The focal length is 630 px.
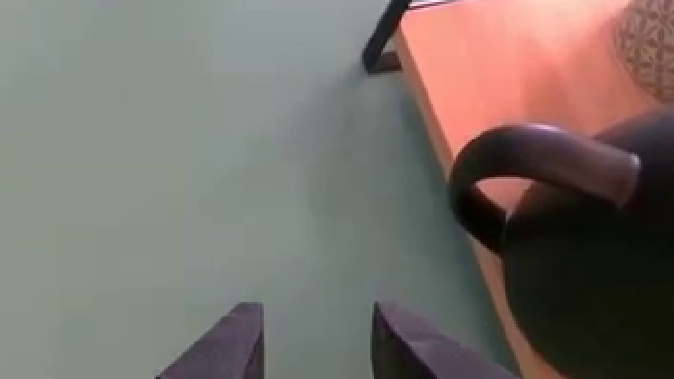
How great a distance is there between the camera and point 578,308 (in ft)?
0.715

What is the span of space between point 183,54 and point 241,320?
25.5 centimetres

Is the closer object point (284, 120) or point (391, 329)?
point (391, 329)

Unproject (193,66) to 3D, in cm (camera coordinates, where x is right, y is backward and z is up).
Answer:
(-7.5, -32.2, 6.4)

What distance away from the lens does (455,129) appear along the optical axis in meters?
0.294

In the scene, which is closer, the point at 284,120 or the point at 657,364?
the point at 657,364

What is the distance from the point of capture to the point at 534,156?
0.639 ft

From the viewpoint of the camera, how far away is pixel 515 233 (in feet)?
0.804

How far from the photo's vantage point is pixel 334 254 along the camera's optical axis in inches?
12.27

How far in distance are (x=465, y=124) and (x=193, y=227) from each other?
136mm

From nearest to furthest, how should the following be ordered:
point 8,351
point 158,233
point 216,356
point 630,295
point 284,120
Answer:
1. point 216,356
2. point 630,295
3. point 8,351
4. point 158,233
5. point 284,120

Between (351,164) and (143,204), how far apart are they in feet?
0.358

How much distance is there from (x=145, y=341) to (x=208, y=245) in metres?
0.054

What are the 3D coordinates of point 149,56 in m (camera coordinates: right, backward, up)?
(-0.097, -0.317, 0.068)

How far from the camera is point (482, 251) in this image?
28.6 cm

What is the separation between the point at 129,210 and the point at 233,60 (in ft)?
0.323

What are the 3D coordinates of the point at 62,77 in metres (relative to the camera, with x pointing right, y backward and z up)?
(-0.137, -0.301, 0.056)

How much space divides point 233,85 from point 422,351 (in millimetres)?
260

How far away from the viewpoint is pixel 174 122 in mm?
310

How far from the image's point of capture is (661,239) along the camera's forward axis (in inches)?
7.27

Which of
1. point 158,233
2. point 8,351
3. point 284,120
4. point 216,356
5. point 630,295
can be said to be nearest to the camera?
point 216,356

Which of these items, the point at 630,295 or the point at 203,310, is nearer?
the point at 630,295

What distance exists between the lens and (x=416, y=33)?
12.01 inches
